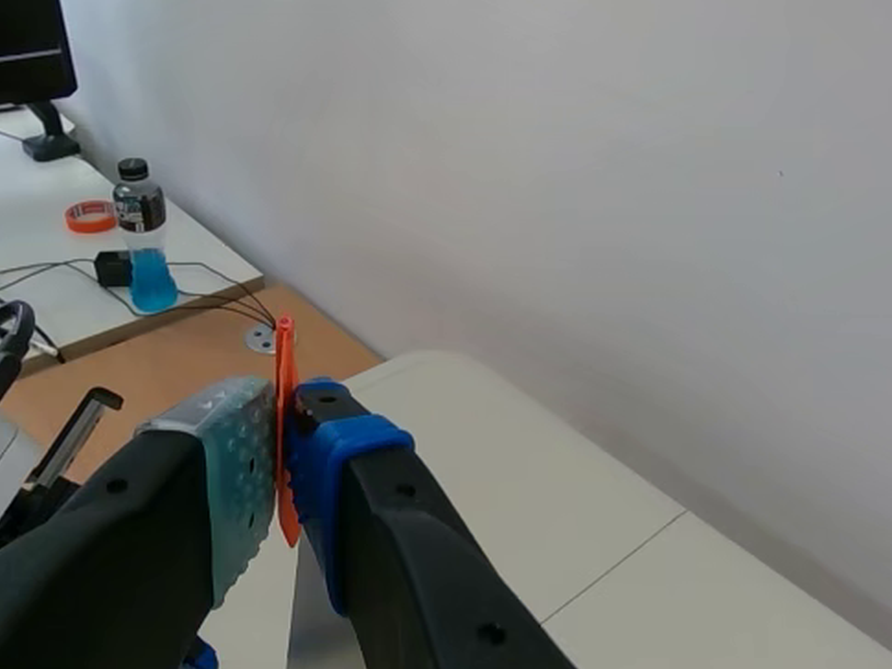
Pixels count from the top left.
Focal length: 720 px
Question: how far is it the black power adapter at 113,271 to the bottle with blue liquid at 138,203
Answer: Roughly 17.8 cm in a straight line.

